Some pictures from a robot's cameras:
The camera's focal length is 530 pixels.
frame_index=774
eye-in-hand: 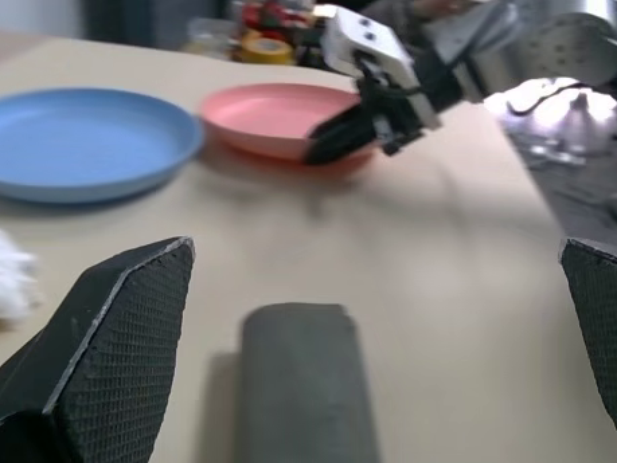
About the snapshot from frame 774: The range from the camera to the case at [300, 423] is 216 millimeters.
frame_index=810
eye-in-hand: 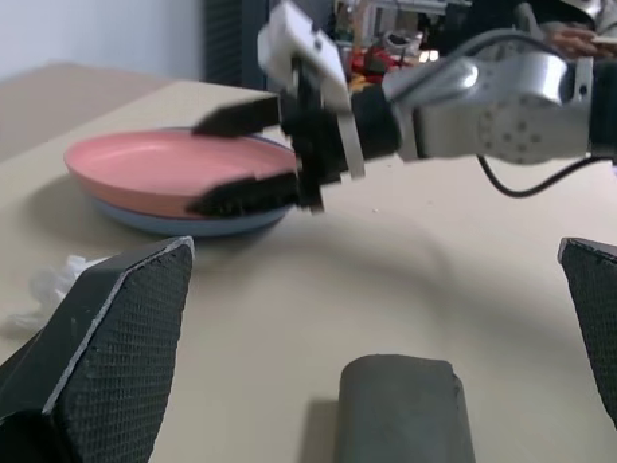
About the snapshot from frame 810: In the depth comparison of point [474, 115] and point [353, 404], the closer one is point [353, 404].
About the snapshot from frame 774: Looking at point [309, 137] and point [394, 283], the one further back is point [309, 137].
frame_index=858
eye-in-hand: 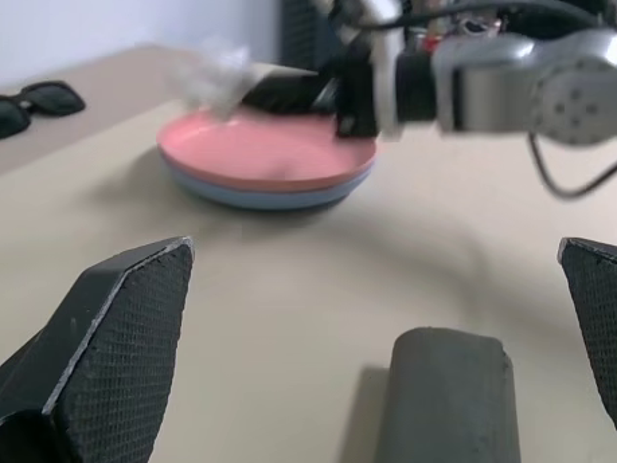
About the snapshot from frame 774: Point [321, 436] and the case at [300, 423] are 10 millimeters apart.
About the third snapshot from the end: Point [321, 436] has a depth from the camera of 211 millimeters.
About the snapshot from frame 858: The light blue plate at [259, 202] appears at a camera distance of 397 millimeters.
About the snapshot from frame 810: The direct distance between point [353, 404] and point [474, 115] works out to 192 millimeters.
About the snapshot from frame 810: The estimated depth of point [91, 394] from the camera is 65 millimeters.
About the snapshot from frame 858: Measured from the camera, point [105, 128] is 555 millimeters away.
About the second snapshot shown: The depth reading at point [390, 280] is 376 millimeters.
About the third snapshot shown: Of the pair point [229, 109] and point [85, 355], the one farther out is point [229, 109].
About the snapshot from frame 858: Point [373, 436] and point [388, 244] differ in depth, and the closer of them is point [373, 436].
